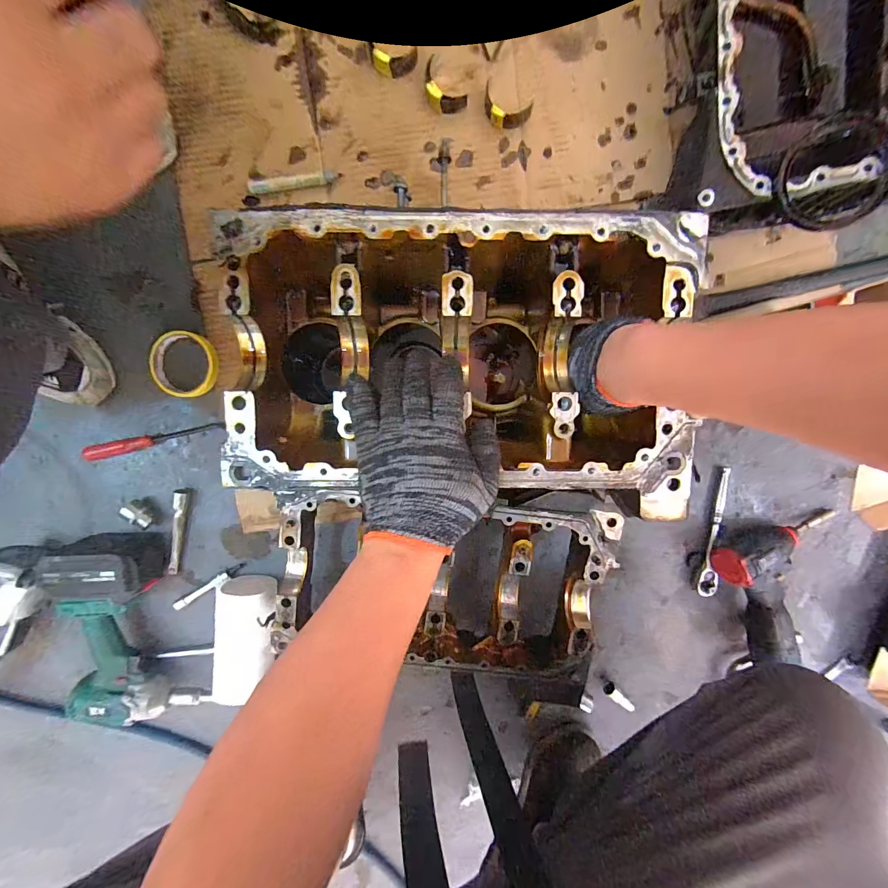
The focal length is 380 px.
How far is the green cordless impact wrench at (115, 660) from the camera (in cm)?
52.5
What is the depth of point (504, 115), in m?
0.48
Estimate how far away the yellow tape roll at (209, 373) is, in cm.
52.4
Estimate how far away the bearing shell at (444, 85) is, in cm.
48.8
